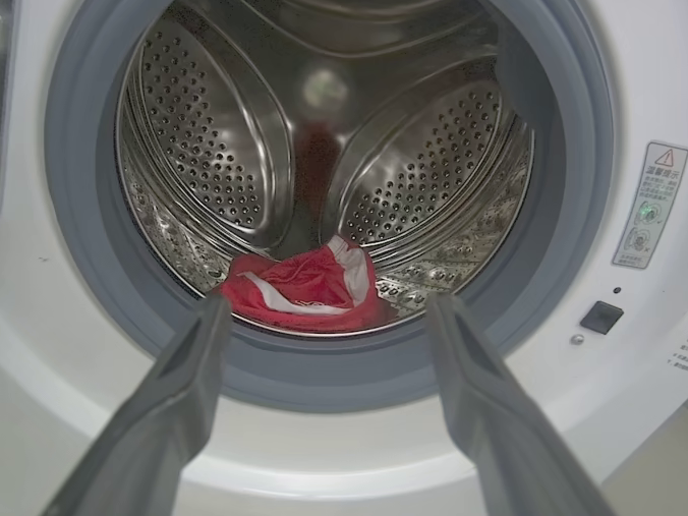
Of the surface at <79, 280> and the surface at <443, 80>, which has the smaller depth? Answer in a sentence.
Looking at the surface at <79, 280> and the surface at <443, 80>, the camera sits closer to the surface at <79, 280>.
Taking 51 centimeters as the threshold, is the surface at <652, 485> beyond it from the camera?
yep
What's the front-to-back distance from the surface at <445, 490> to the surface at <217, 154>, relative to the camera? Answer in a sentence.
The surface at <217, 154> sits deeper in the scene than the surface at <445, 490>, by 27.9 centimeters.
